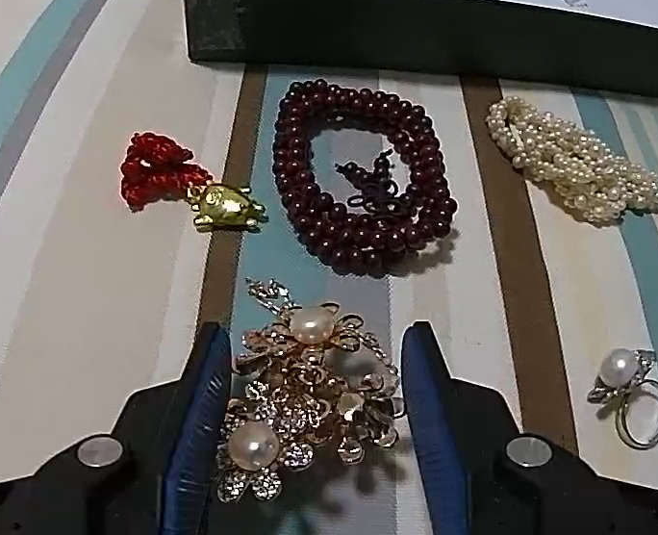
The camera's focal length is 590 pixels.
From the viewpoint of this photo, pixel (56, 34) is 20.2 cm away.
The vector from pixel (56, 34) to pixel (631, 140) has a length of 23.4 cm.
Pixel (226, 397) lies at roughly 11.5 cm from the camera.
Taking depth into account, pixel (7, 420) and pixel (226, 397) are 5.7 cm apart.
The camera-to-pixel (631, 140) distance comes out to 21.3 cm.
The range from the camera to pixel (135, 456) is 8.1 cm.
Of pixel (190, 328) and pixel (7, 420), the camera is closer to pixel (7, 420).
